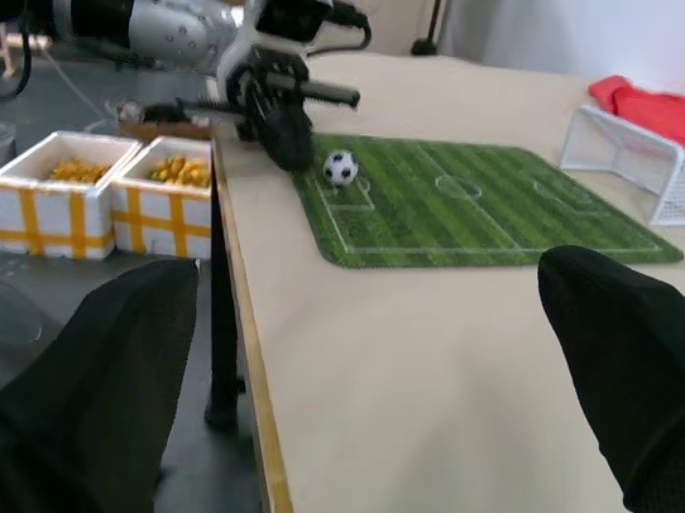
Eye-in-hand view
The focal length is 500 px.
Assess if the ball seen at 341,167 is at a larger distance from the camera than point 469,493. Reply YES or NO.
YES
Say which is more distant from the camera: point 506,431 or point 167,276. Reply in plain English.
That would be point 506,431.
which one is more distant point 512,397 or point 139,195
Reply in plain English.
Point 139,195 is more distant.
